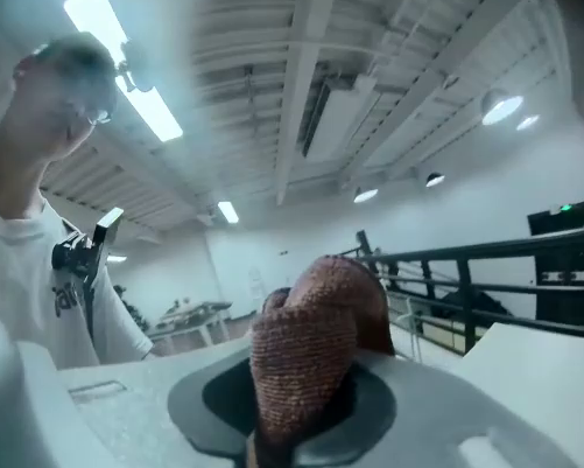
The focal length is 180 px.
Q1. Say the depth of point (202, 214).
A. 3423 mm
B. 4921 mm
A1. A

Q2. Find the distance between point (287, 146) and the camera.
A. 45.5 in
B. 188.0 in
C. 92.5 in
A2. C

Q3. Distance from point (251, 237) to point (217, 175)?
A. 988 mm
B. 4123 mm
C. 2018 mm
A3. C

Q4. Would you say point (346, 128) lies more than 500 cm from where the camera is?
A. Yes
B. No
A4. B

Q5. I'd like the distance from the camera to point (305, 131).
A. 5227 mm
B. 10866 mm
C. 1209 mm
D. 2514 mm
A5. D

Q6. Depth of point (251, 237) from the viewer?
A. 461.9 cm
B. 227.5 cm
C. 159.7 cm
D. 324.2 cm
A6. A

